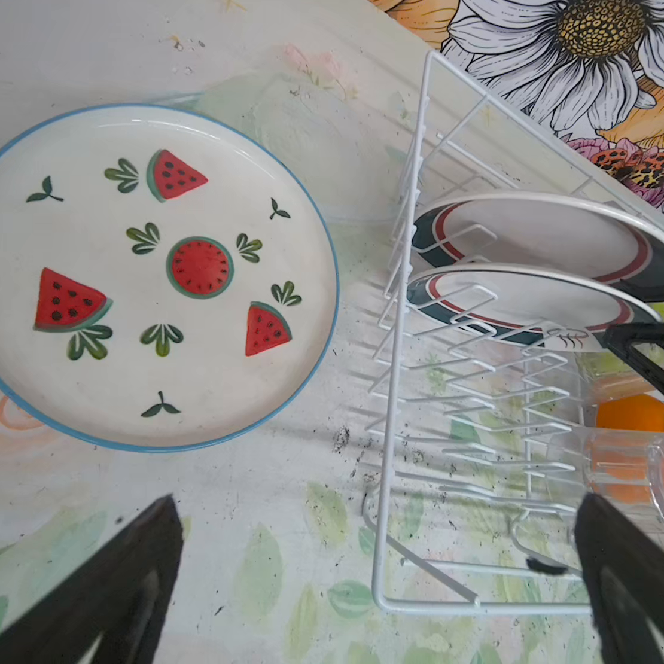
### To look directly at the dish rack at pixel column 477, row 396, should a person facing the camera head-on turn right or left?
left

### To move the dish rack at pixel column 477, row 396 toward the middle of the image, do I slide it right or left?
left

